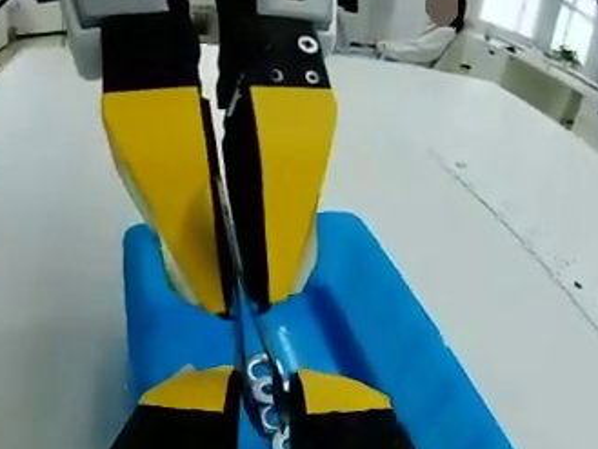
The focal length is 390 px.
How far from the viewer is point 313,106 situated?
0.087 m

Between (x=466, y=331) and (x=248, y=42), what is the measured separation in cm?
21.5

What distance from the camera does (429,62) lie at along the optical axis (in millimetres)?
1809

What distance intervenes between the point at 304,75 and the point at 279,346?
0.473ft

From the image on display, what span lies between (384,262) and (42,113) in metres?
0.399

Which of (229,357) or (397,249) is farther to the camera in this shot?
(397,249)

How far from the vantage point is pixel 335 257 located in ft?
0.704

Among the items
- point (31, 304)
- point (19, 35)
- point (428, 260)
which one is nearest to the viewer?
point (31, 304)

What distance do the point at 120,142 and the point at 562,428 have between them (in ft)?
0.856

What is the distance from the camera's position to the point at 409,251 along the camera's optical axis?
27.9cm

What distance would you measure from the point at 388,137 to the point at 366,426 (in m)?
0.410

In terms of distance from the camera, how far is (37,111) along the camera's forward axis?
0.353 metres

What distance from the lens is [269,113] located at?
0.083 meters

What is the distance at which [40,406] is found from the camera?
13.3 centimetres

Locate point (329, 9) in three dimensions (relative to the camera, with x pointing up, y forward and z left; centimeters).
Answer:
(6.0, 9.6, -1.0)

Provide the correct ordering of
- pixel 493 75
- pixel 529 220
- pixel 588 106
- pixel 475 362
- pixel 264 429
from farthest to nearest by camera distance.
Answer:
pixel 493 75 → pixel 588 106 → pixel 529 220 → pixel 475 362 → pixel 264 429

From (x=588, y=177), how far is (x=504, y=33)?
4.903 m

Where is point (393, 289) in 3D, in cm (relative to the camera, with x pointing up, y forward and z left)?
(-3.1, 17.5, -4.4)

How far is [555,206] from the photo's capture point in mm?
395

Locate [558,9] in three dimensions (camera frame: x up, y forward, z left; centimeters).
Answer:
(316.7, 423.0, -411.0)

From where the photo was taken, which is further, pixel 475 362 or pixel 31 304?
pixel 475 362

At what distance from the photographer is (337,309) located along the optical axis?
21.4 centimetres

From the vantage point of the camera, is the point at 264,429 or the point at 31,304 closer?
the point at 264,429
